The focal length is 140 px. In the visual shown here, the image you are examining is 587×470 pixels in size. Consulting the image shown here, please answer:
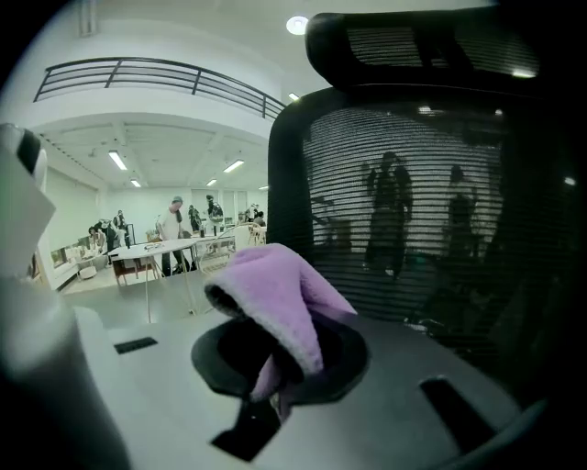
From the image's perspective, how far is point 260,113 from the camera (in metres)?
2.370

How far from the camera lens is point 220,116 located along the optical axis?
5.607ft
